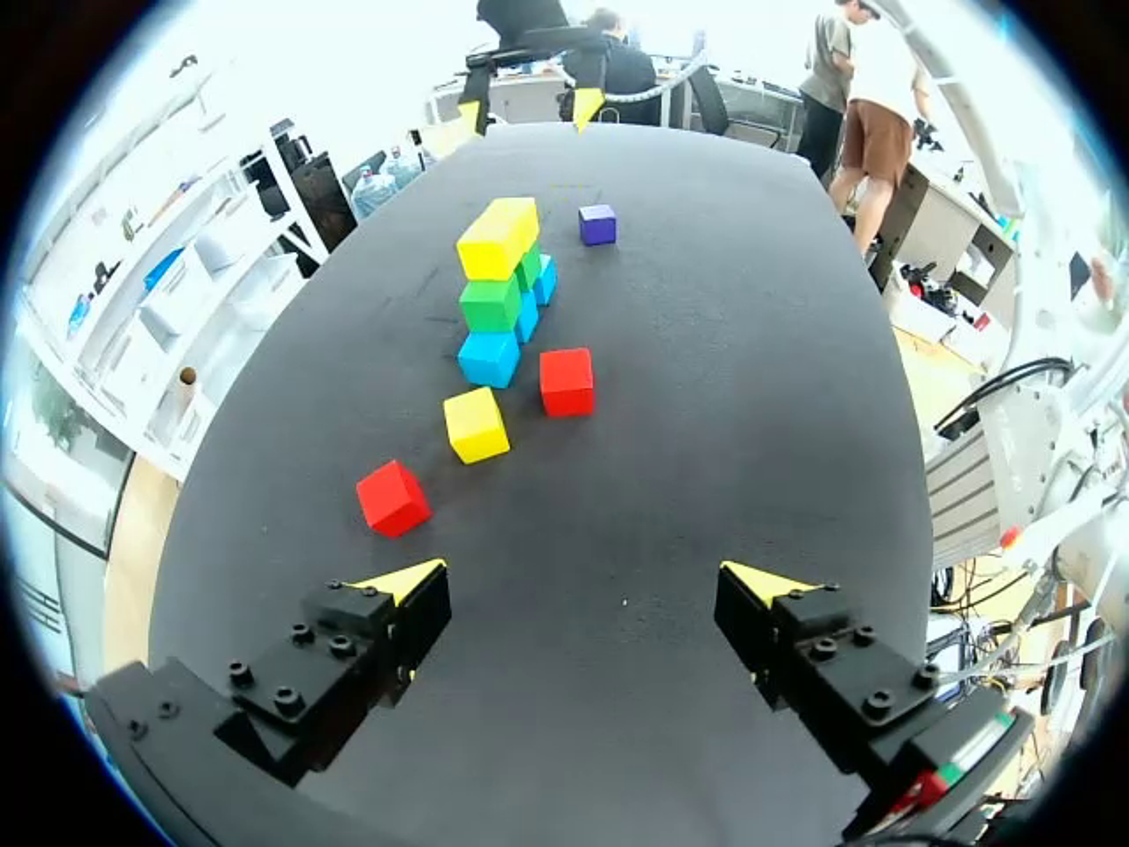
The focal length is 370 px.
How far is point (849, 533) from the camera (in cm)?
18.7
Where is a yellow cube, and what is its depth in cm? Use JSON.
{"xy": [477, 431], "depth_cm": 20.7}
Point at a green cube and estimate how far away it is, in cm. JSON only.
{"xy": [491, 304], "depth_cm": 21.5}
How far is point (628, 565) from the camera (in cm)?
19.3
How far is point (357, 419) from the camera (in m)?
0.250
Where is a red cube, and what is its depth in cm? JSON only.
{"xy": [394, 503], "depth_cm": 18.8}
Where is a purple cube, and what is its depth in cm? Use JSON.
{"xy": [597, 219], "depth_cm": 30.5}
